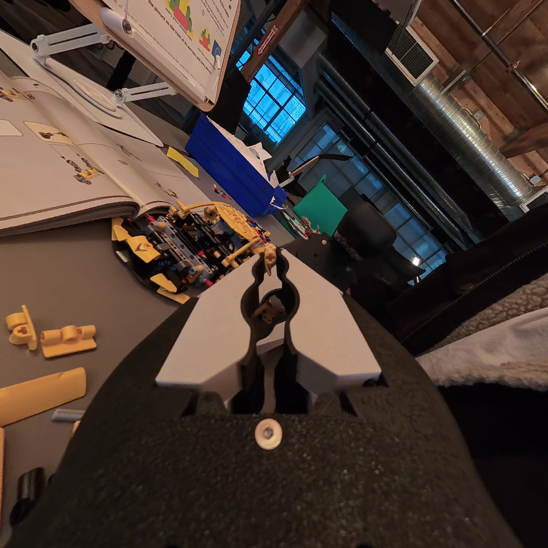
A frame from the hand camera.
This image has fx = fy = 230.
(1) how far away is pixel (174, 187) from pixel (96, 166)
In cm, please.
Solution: 18.4 cm
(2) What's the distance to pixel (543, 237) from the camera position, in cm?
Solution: 26.0 cm
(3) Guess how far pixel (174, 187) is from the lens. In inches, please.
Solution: 15.8 in
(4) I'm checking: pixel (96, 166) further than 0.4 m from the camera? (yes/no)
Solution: no
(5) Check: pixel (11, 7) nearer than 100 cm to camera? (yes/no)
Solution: no
